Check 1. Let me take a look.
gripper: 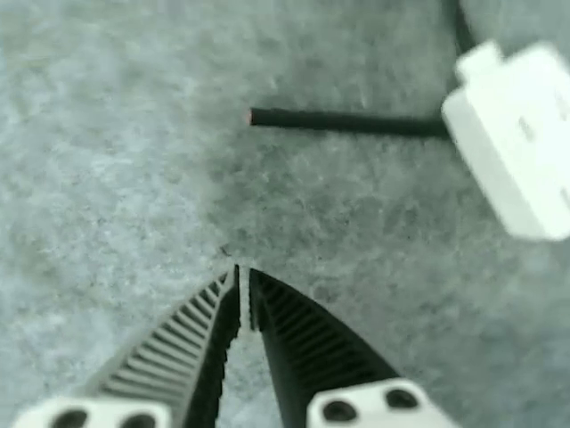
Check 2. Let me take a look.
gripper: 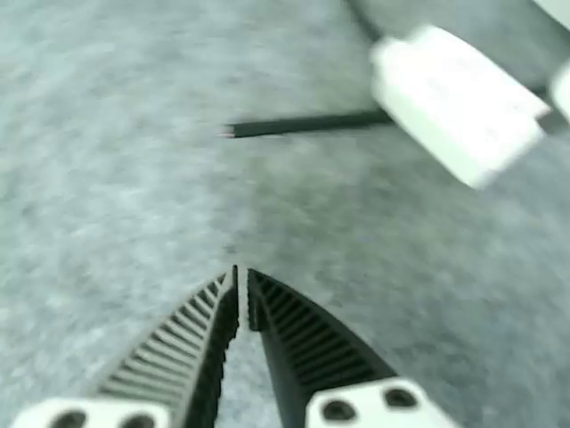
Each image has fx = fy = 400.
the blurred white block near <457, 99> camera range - 0.130 m
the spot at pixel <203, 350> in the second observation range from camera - 0.089 m
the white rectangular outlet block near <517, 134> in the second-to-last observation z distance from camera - 0.107 m
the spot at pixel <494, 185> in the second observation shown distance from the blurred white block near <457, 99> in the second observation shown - 0.039 m
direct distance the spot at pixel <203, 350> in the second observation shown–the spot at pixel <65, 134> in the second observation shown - 0.121 m
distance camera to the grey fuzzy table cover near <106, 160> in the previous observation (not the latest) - 0.126 m
